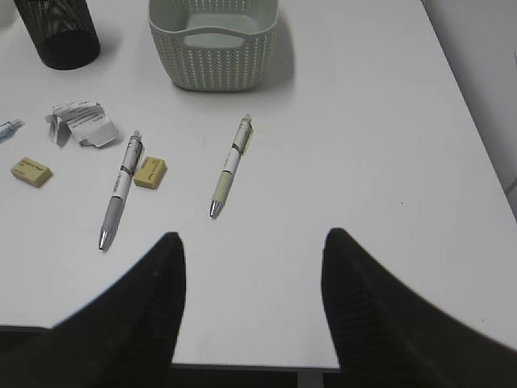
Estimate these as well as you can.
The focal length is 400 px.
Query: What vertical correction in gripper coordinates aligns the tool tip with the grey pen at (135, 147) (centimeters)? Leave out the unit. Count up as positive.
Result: -7.2
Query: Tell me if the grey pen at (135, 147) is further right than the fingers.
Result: No
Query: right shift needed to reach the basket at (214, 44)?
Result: No
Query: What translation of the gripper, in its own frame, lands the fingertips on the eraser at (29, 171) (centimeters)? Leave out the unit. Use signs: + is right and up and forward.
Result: (-22.2, -8.5, 27.3)
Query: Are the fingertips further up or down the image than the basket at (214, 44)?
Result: Down
